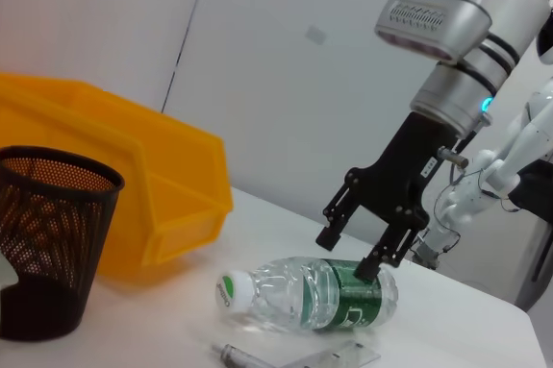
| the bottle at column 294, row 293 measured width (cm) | 5.8 |
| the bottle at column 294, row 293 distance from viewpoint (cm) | 48.0 |
